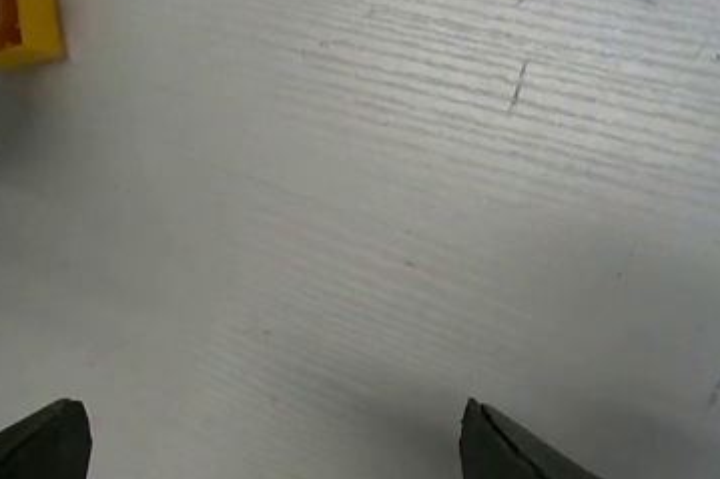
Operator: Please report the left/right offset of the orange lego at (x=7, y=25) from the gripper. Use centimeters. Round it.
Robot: Left 10 centimeters
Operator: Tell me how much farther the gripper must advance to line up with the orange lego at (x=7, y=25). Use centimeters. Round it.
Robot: Approx. 17 centimeters
